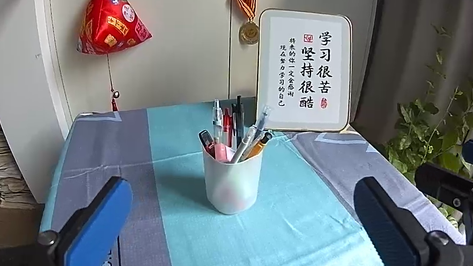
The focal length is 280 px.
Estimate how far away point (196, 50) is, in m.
0.789
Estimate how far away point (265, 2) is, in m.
0.783
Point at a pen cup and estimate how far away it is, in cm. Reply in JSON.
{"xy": [231, 184], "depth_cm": 33.0}
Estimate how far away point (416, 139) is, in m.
0.636
